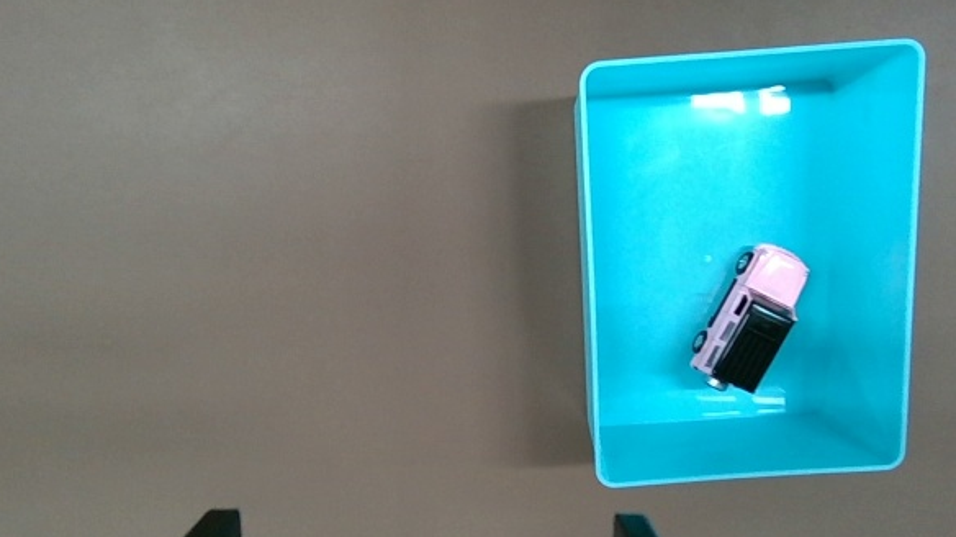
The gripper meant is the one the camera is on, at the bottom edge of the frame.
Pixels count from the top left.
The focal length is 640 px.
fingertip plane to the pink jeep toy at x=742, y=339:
359 millimeters
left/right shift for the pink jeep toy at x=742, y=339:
236 millimeters right
